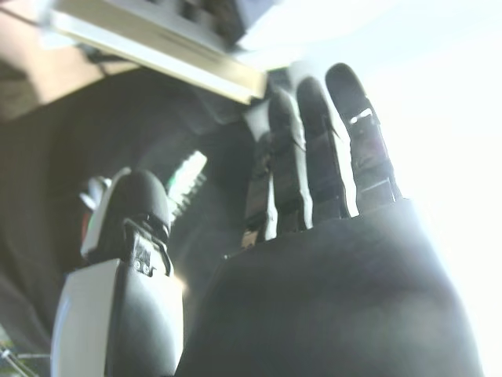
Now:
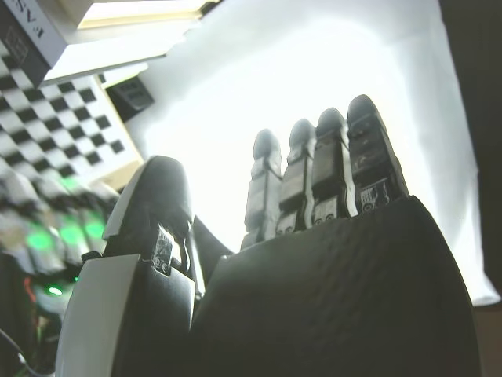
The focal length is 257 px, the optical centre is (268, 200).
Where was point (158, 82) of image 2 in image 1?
[299, 69]
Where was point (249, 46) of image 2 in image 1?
[416, 34]
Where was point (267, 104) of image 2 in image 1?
[419, 103]
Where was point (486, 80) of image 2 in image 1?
out of view
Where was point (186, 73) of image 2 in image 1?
[331, 61]
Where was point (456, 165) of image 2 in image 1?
out of view
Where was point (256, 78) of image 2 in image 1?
[415, 71]
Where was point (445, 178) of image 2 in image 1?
out of view
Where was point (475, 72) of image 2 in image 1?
out of view
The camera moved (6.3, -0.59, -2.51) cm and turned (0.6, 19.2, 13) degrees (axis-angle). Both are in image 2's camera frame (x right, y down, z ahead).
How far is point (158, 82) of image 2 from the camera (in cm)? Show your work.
Match in image 1: (299, 69)
Lens distortion: small
Without the rotation = (299, 69) rotated by (-0.6, -19.2, -13) degrees = (181, 74)
Disparity in x = 181 - 158 = 23 px
Pixels from centre = 181 - 268 = -87 px
Depth = (focal length * move right - pixels from centre * move ahead) / disparity = (257 * 6.3 - (-87) * (-2.51)) / 23 = (1619.1 - 218.37) / 23 = 1400.73 / 23 = 60.9 cm
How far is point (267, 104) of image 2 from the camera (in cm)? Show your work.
Match in image 1: (419, 103)
Lens distortion: small
Without the rotation = (419, 103) rotated by (-0.6, -19.2, -13) degrees = (298, 98)
Disparity in x = 298 - 267 = 31 px
Pixels from centre = 298 - 268 = 30 px
Depth = (focal length * move right - pixels from centre * move ahead) / disparity = (257 * 6.3 - 30 * (-2.51)) / 31 = (1619.1 - (-75.3)) / 31 = 1694.4 / 31 = 54.7 cm
